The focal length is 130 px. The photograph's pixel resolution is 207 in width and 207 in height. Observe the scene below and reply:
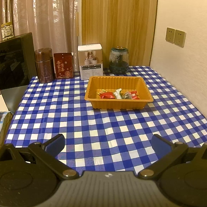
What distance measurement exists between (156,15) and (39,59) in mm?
823

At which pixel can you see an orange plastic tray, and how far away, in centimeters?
(94,104), 53.8 centimeters

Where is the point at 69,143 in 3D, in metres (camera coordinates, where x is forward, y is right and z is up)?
(0.417, -0.114, -0.133)

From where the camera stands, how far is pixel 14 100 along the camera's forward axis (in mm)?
944

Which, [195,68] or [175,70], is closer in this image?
[195,68]

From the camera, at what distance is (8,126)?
89.6cm

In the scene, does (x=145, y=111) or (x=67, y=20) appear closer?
(x=145, y=111)

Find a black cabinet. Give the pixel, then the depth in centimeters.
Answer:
(12,61), 76.9 centimeters

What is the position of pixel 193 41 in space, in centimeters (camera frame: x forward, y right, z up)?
(49.9, 44.8, 31.3)

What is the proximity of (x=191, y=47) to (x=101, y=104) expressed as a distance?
0.541m

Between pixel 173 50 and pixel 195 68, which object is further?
pixel 173 50

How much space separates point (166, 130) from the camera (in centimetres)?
45.5

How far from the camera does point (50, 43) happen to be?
1483 millimetres

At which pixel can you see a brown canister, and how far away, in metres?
[44,65], 0.679 metres

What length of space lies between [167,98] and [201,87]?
7.45 inches

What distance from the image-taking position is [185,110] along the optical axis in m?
0.548

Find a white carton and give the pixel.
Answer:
(90, 61)

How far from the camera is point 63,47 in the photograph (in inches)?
59.63

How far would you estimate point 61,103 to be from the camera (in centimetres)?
58.5

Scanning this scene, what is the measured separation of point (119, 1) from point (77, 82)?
0.578 m

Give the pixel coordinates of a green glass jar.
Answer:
(118, 60)

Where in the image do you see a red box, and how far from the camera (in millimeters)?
(63, 65), 727 millimeters

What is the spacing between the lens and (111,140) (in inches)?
16.94
